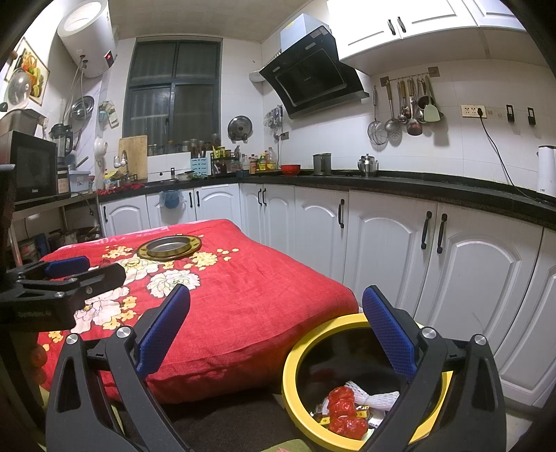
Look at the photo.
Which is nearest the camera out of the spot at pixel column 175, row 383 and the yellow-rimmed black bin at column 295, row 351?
the spot at pixel column 175, row 383
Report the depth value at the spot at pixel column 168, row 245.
0.591 m
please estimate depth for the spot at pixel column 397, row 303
0.694 m
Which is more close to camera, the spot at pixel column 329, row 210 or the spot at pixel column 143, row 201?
the spot at pixel column 329, row 210
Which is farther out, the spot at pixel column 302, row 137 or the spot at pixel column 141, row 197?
the spot at pixel column 302, row 137
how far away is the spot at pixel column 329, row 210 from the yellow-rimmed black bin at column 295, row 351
0.762 m
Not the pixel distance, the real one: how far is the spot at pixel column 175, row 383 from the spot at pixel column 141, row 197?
1.628 m
